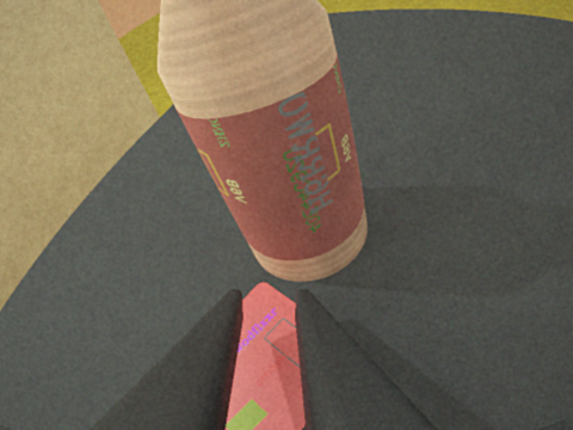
lateral and vertical TCP move to the bottle at pixel 270,126:
0.00 meters to the right, 0.06 meters up.
Euclidean distance to the point at 357,32 from fingertips:
0.29 meters.
jaw alignment to the point at 553,31:
0.27 meters to the right, 0.17 meters up.
left or right from the jaws to the point at 450,47:
Right.
TCP vertical move in camera frame for the point at 450,47:
Up.
the point at 450,47 forward offset from fingertips along the approach axis:
0.16 meters.
